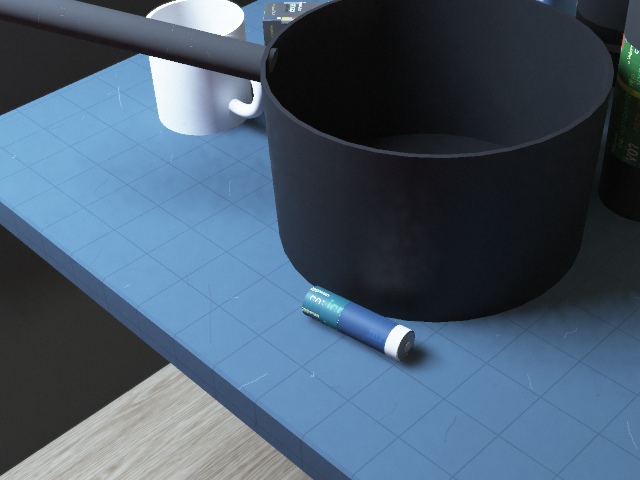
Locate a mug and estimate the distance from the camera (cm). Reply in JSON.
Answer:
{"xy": [200, 89], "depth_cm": 70.5}

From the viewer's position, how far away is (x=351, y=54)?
660 mm

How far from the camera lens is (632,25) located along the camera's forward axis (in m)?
0.57

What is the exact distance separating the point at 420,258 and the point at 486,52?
192mm

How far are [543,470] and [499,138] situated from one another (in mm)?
279

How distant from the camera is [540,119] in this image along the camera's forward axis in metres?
0.66

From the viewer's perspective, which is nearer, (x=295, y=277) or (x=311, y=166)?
(x=311, y=166)

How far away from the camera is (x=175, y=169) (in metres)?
0.70

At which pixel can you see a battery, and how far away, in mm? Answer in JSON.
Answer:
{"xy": [358, 323], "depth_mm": 544}

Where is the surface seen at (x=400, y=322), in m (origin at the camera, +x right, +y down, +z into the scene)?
(0.046, 0.047, 0.567)

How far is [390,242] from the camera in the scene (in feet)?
1.75

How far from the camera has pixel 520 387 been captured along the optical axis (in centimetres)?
52.4

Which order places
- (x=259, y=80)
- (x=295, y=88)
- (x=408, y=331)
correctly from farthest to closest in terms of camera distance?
1. (x=295, y=88)
2. (x=259, y=80)
3. (x=408, y=331)

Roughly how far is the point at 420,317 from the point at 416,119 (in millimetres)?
191

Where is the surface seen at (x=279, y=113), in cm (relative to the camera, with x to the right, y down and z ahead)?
(-2.2, -6.8, 53.5)

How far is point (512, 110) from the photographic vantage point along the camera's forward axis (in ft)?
2.21

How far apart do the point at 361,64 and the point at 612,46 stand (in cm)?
20.3

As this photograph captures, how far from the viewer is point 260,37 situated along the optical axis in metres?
0.84

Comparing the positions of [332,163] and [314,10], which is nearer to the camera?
[332,163]
